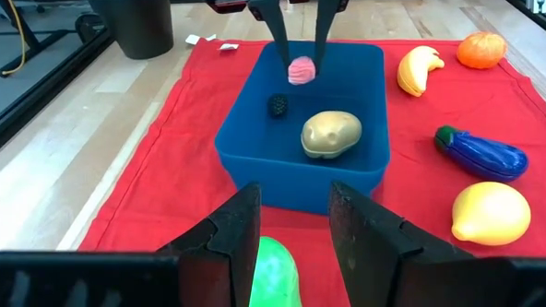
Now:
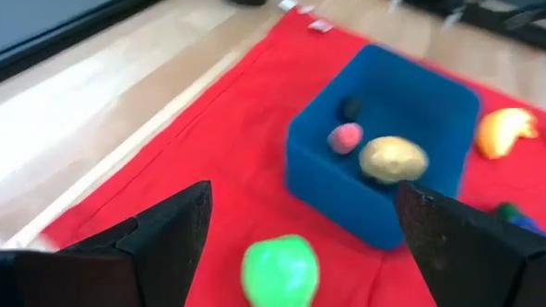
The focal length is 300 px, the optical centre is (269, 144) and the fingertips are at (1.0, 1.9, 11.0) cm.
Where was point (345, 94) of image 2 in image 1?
[269, 95]
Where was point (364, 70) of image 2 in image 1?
[275, 66]
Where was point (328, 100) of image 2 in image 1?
[253, 106]
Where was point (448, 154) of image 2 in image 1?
[374, 107]
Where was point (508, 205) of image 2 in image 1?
[445, 127]
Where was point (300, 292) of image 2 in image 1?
[281, 288]
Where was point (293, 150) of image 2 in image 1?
[231, 161]
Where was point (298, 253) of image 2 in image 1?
[266, 252]
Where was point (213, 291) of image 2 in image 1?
out of view
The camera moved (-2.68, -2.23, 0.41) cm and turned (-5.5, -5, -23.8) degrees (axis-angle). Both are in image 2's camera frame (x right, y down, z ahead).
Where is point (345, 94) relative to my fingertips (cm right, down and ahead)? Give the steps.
In image 1: (269, 95)
Lens distortion: small
Corrected for the turn = (269, 95) rotated by (5.5, 5, 23.8) degrees = (321, 75)
Disparity in x = 321 - 345 = -24 px
Pixels from centre = 321 - 269 = 52 px
Depth = (focal length * move right - pixels from centre * move ahead) / disparity = (300 * (-2.68) - 52 * 0.41) / (-24) = (-804 - 21.32) / (-24) = -825.32 / (-24) = 34.4 cm
Right of the camera = (x - centre x) * depth / focal length = (345 - 269) * 34.4 / 300 = 8.7 cm
Down from the camera = (y - centre y) * depth / focal length = (94 - 144) * 34.4 / 300 = -5.7 cm
From the fingertips = (right, down, depth) - fingertips = (8.7, -5.7, 34.4) - (1.0, 1.9, 11.0) = (7.7, -7.6, 23.4) cm
Between the fingers? no
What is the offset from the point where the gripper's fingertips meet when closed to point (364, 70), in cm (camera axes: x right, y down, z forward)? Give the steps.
In image 1: (275, 66)
Lens distortion: small
Corrected for the turn = (275, 66) rotated by (5.5, 5, 23.8) degrees = (339, 49)
Disparity in x = 339 - 364 = -25 px
Pixels from centre = 339 - 269 = 70 px
Depth = (focal length * move right - pixels from centre * move ahead) / disparity = (300 * (-2.68) - 70 * 0.41) / (-25) = (-804 - 28.7) / (-25) = -832.7 / (-25) = 33.3 cm
Right of the camera: about 10.7 cm
Down from the camera: about -8.3 cm
From the fingertips = (right, down, depth) - fingertips = (10.7, -8.3, 33.3) - (1.0, 1.9, 11.0) = (9.7, -10.2, 22.3) cm
Between the fingers? no
